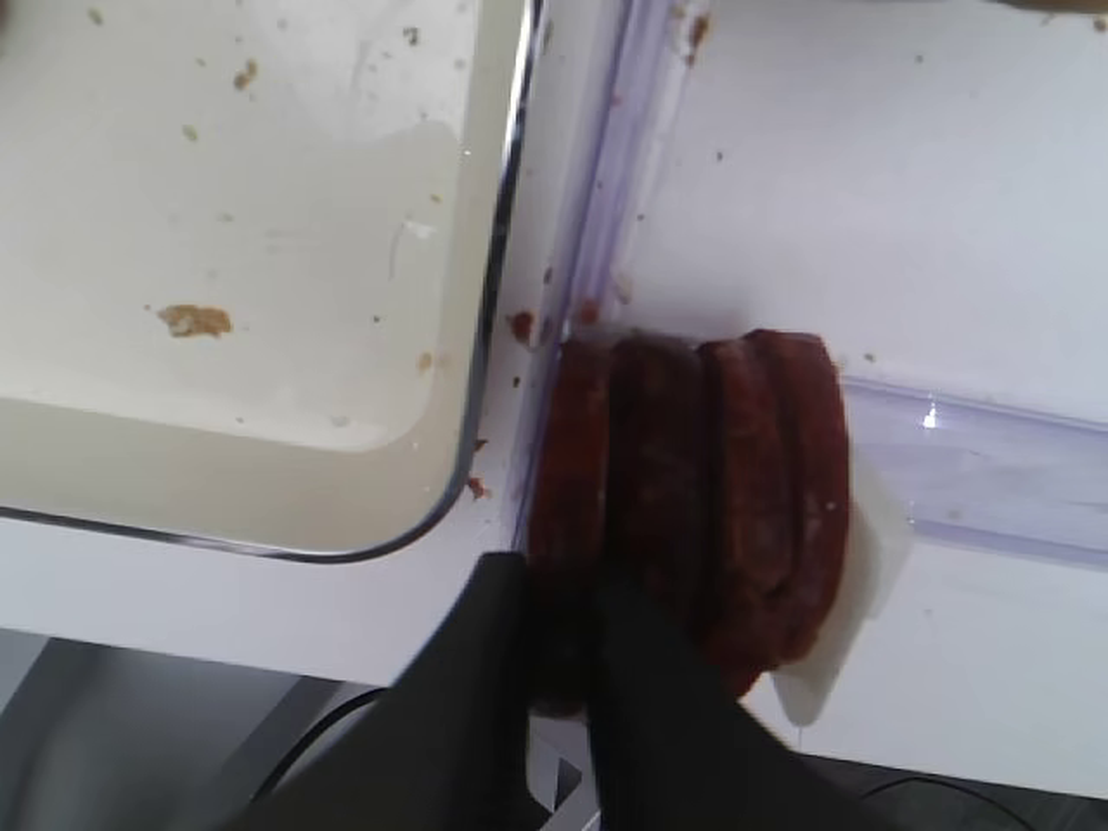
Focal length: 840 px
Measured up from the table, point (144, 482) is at 1.6 centimeters.
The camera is 15.5 centimeters above the table.
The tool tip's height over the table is 6.6 centimeters.
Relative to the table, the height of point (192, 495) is 1.7 centimeters.
